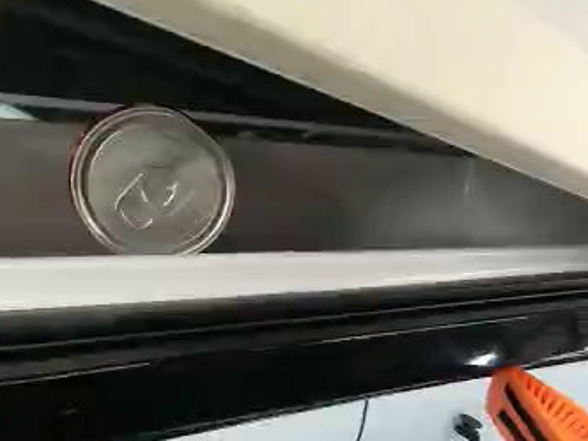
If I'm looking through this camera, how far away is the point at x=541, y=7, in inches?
Maybe 4.7 inches.

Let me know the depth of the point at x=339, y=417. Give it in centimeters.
The depth is 108.9 centimeters.

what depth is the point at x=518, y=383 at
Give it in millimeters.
The point at x=518, y=383 sits about 143 millimeters away.

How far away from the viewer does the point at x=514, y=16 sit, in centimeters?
Approximately 11.6 centimeters.

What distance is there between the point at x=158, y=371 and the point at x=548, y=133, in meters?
It's about 0.124 meters.

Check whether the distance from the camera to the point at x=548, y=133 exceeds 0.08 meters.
yes

